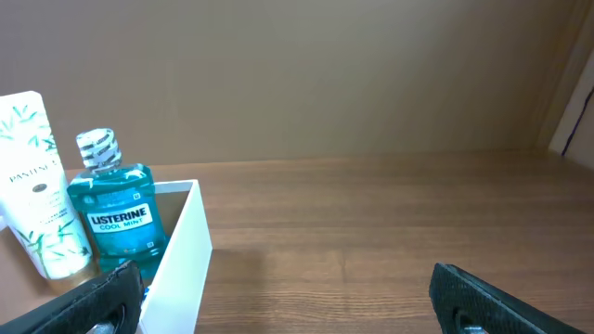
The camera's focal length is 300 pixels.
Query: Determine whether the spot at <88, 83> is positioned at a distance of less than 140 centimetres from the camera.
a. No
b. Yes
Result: b.
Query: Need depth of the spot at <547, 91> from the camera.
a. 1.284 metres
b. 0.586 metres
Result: b.
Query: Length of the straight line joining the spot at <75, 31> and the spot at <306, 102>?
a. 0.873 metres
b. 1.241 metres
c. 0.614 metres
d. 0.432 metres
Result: d.
